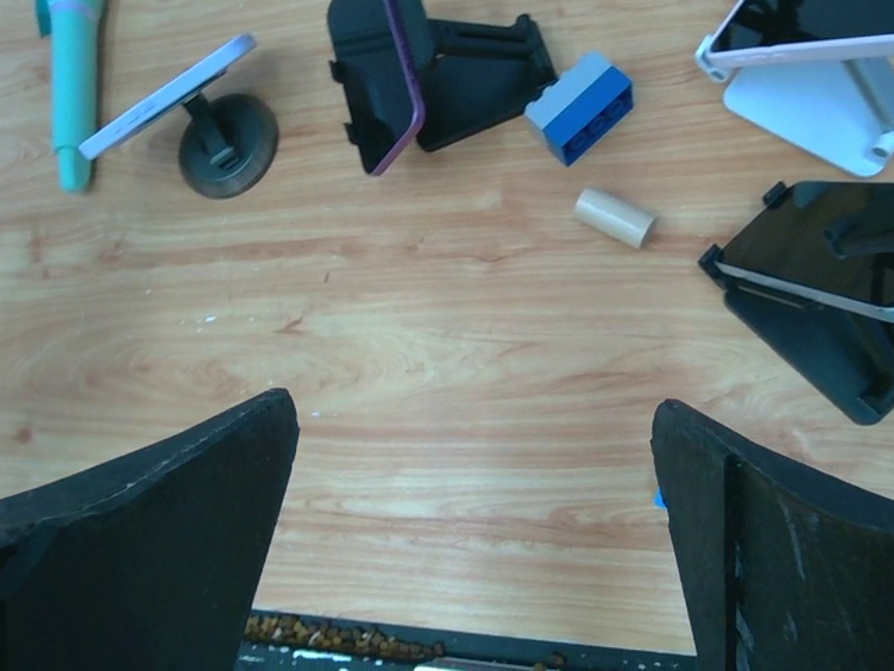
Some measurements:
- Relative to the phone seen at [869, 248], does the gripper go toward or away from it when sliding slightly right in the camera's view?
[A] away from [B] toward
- [B] toward
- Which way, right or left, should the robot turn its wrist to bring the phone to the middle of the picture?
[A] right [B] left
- [A] right
